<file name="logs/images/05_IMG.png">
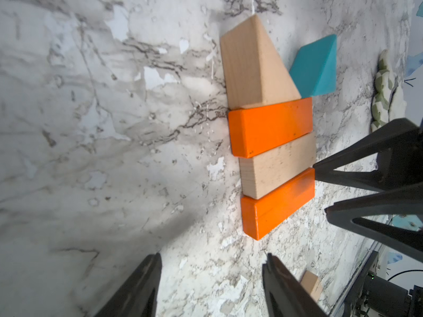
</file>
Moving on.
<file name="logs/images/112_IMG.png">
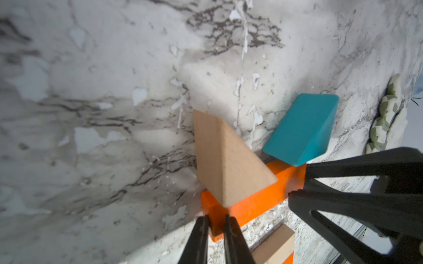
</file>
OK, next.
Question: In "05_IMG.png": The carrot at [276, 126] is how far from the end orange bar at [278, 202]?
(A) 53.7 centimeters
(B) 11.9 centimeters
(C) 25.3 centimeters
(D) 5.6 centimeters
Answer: (D)

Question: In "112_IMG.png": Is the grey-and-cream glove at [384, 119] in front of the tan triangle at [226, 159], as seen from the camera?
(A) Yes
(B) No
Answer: (B)

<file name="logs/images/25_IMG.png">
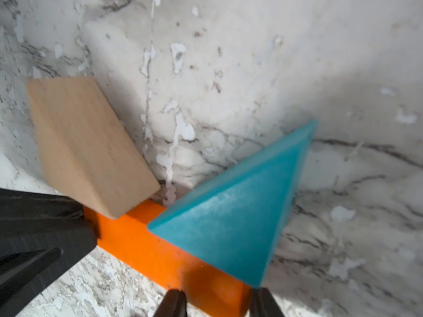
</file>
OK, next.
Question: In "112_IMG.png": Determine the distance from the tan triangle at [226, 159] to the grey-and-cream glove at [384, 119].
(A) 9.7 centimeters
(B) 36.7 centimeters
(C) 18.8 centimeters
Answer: (B)

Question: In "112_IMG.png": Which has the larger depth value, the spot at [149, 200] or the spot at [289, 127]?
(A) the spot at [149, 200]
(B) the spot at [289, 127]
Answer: (B)

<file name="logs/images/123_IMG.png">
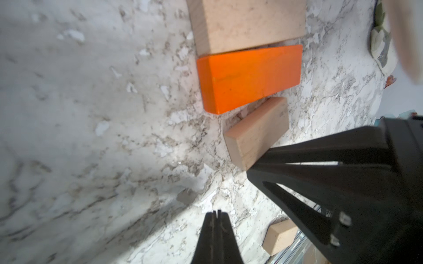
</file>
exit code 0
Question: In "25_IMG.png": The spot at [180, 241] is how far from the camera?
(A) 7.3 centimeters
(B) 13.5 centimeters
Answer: (A)

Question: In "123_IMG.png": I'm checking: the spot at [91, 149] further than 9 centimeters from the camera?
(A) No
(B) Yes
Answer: (A)

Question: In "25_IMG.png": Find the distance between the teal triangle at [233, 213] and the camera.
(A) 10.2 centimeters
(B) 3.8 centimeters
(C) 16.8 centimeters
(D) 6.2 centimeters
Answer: (D)

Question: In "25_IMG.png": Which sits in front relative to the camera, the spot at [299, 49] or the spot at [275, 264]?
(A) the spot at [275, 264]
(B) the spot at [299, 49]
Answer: (B)

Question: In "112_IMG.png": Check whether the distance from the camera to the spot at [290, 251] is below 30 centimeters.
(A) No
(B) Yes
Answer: (B)

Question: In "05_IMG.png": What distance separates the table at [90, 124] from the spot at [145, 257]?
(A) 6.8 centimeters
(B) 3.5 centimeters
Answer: (A)

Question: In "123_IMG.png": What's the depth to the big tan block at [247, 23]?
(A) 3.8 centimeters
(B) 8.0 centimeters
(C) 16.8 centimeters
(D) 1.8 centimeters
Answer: (B)

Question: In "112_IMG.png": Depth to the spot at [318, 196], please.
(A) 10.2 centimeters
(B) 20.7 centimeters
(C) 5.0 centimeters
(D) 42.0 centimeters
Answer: (A)

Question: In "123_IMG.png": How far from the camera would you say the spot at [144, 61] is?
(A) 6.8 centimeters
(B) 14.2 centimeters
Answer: (A)

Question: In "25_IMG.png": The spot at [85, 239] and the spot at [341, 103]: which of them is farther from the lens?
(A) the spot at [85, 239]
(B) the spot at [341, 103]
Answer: (A)

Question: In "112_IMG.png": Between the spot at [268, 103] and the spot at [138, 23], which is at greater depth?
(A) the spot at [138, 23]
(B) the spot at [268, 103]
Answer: (B)

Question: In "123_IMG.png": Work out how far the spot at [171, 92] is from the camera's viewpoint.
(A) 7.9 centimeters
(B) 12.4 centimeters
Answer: (A)

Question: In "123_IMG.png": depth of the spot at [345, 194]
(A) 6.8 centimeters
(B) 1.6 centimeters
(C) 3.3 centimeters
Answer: (A)

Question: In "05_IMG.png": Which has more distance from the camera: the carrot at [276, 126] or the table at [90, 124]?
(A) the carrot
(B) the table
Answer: (A)

